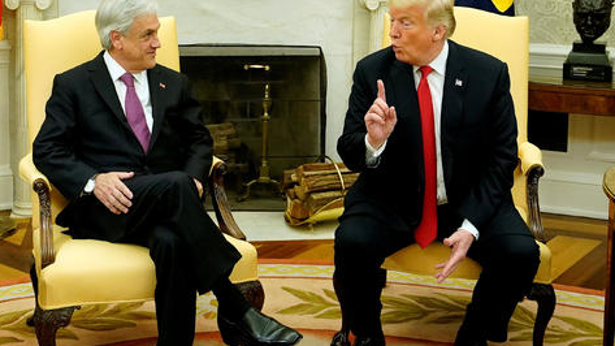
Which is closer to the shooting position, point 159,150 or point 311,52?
point 159,150

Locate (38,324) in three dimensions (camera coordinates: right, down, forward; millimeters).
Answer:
(-817, 460, 2992)

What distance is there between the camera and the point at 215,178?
3.49 meters

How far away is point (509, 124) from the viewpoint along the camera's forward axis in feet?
10.8

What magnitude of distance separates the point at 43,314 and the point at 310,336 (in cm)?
104

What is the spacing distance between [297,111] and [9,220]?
1633 millimetres

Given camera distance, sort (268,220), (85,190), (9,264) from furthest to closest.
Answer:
1. (268,220)
2. (9,264)
3. (85,190)

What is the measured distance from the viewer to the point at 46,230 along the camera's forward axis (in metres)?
3.09

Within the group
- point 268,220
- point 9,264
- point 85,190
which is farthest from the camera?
point 268,220

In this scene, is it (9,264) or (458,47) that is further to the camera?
(9,264)

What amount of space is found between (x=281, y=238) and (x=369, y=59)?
1.74 metres

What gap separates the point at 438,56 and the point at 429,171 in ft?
1.28

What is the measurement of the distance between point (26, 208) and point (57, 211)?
6.66ft

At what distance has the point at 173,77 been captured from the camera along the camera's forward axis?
11.4ft

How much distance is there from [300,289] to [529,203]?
3.75ft

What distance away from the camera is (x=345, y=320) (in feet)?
11.4

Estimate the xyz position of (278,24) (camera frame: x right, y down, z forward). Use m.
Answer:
(-0.16, -0.83, 5.48)

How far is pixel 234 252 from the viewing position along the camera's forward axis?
313 centimetres

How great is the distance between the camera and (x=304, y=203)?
504cm

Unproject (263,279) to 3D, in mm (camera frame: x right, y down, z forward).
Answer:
(-191, 457, 4252)

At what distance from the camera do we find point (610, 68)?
16.6ft

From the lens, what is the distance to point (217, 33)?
545 centimetres

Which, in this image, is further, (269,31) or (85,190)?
(269,31)
